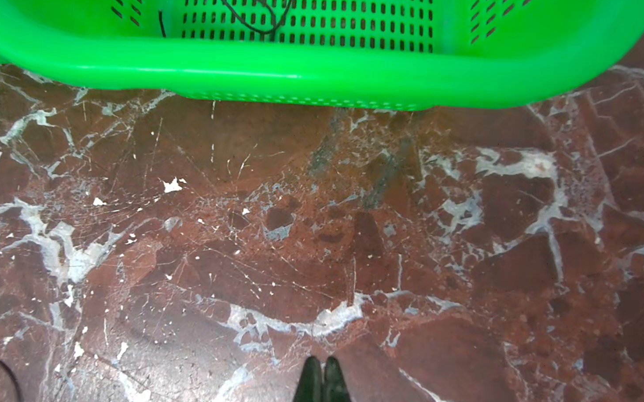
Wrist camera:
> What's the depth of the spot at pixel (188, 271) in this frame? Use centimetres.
18.8
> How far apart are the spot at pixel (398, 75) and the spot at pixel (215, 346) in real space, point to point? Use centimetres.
17.4
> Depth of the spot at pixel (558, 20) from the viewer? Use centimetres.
12.4
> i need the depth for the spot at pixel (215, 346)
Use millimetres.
183
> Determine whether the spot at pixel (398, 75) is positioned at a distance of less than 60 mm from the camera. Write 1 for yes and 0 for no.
0
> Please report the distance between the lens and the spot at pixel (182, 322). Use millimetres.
185
